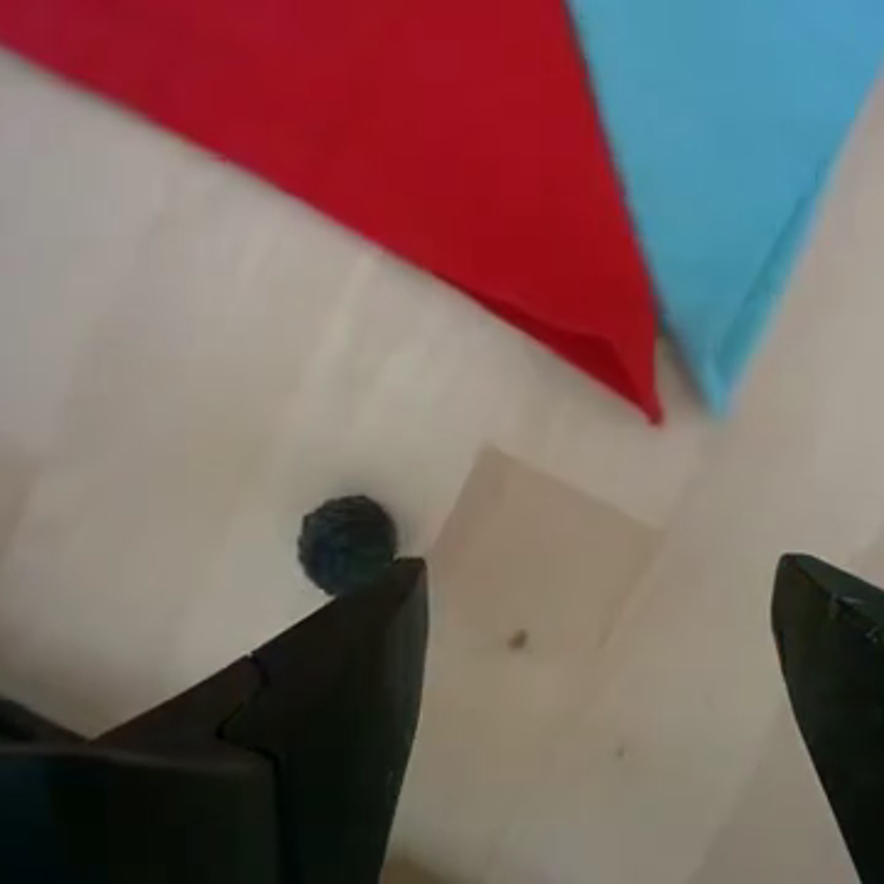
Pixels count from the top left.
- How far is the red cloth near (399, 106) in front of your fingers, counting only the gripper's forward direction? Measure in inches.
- 3.9 in
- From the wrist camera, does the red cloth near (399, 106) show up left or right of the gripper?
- Left
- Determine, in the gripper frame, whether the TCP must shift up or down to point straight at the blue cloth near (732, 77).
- Up
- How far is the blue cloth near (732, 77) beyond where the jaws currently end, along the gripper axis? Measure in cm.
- 10.0 cm
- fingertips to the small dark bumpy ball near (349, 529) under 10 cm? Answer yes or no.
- Yes
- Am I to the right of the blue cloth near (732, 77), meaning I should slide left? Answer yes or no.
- No
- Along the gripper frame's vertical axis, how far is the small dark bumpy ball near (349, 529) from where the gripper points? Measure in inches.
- 0.9 in down
